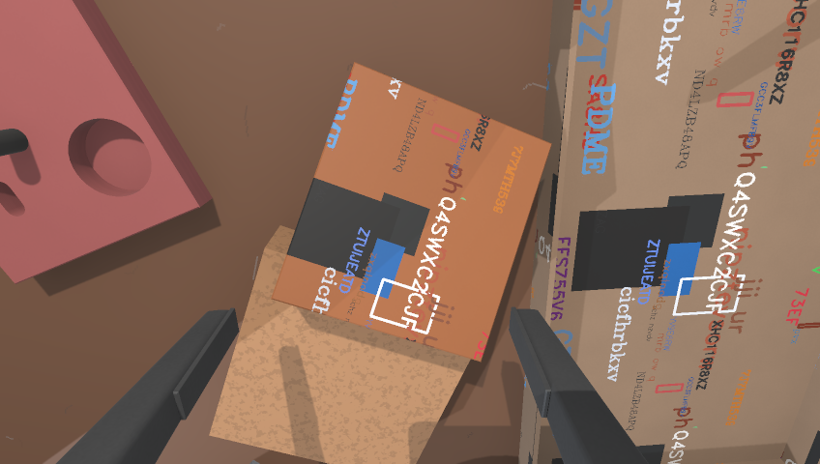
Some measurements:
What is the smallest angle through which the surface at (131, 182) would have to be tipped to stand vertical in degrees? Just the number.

90

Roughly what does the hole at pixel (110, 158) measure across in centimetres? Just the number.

3

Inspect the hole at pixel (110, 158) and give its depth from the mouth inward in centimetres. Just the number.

1

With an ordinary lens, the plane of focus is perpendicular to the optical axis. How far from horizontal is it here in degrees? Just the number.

21

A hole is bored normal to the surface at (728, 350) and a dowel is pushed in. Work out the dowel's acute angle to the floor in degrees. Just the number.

90

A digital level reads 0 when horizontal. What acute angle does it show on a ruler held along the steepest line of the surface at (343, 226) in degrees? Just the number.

21

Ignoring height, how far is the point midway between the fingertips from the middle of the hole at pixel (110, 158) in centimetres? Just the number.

11

